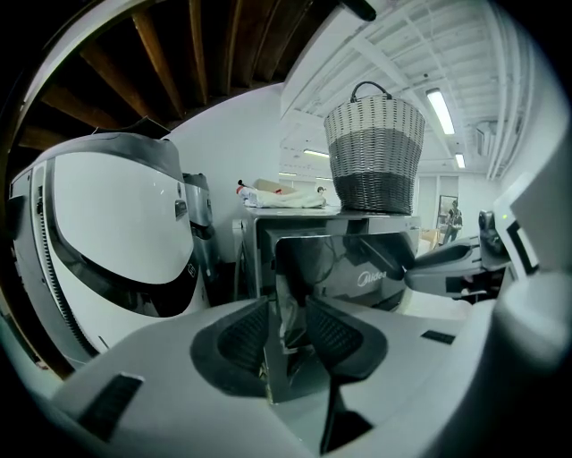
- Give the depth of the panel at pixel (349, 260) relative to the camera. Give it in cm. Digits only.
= 12.7
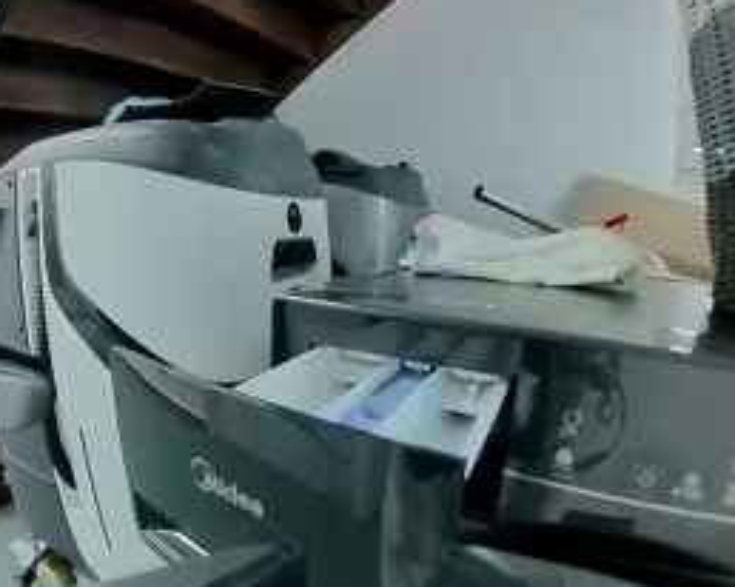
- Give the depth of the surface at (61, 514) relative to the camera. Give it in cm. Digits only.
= 65.3
